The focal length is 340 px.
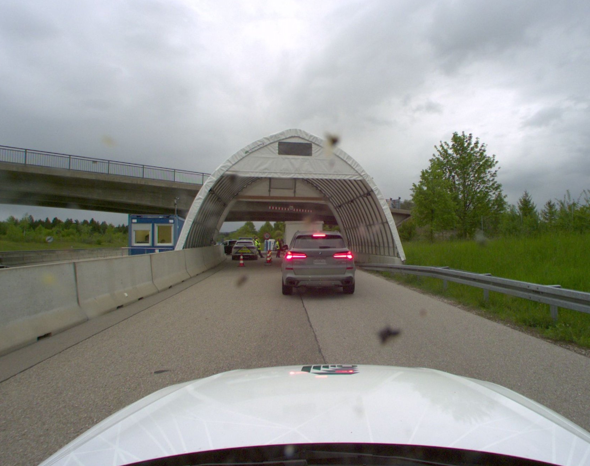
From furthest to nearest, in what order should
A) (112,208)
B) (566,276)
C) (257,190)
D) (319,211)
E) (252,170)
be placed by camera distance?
(319,211), (112,208), (257,190), (252,170), (566,276)

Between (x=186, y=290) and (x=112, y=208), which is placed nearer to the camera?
(x=186, y=290)

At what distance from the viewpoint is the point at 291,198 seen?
26.2 meters

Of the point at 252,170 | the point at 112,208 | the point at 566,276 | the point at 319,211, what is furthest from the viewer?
the point at 319,211

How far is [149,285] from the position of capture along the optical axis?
33.4ft

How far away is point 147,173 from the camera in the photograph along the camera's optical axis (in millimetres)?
30196

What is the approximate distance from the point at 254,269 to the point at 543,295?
43.7 feet

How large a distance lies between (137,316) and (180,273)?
6.15 m

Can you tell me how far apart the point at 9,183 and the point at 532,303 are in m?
33.3

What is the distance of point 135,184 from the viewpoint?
30070mm

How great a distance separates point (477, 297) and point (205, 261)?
13632 millimetres

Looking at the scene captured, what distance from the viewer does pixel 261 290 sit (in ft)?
33.4

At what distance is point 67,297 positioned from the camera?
6700mm

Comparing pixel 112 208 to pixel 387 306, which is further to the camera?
pixel 112 208

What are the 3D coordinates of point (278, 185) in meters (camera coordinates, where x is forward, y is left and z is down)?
(26.26, 1.16, -3.58)

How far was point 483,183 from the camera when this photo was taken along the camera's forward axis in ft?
101

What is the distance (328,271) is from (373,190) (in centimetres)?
906

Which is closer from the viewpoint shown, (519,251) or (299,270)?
(299,270)

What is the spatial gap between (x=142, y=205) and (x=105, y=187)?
3.15m

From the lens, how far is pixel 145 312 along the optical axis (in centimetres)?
752

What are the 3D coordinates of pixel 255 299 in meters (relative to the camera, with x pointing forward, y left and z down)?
(8.61, 0.95, 1.64)

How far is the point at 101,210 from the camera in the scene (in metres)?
39.2

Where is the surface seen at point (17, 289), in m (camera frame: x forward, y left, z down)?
(5.62, 4.19, 0.86)
